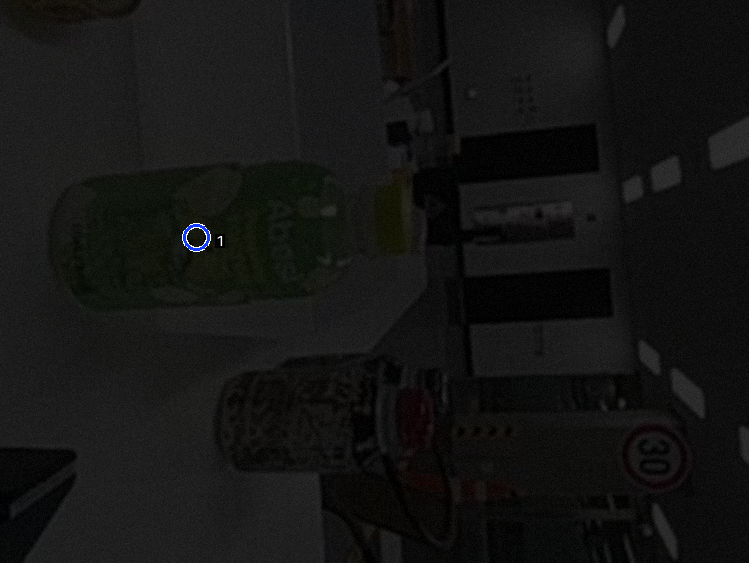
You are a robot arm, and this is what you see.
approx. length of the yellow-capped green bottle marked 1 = 15.8 centimetres
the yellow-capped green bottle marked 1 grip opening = 5.9 centimetres
